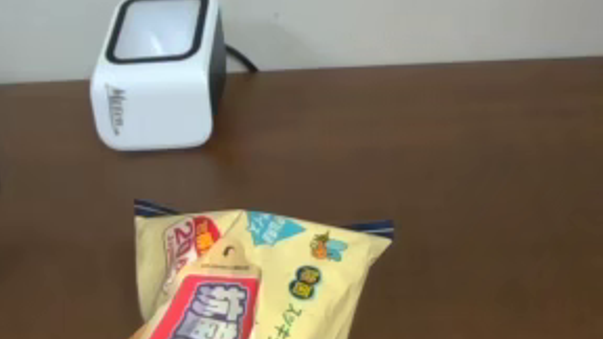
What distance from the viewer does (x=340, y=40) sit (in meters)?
0.609

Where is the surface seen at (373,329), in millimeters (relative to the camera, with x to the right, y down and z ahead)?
(36, 80, 343)

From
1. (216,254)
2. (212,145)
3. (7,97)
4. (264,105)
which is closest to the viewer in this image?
(216,254)

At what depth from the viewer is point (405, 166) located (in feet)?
1.542

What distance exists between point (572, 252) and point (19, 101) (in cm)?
49.2

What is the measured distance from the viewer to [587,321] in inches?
13.12

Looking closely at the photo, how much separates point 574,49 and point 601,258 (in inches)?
11.07

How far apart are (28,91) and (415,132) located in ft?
1.238

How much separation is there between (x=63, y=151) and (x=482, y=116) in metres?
0.328

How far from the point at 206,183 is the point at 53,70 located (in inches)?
10.65

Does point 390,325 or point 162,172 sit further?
point 162,172

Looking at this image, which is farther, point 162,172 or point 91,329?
point 162,172

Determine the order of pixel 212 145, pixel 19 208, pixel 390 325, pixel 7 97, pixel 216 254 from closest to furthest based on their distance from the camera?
pixel 216 254 → pixel 390 325 → pixel 19 208 → pixel 212 145 → pixel 7 97

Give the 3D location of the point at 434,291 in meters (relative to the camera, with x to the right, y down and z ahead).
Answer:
(0.070, 0.064, 0.361)

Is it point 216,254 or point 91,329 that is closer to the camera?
point 216,254

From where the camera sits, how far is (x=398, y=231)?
1.339 feet

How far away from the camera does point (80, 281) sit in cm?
39.6

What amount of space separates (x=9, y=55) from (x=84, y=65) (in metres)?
0.074

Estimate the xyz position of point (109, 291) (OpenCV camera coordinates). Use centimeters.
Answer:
(-10.7, 6.8, 38.7)

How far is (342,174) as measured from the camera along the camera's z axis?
0.467 metres

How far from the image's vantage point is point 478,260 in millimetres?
379

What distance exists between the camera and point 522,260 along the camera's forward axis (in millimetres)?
375

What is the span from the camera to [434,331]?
338 millimetres
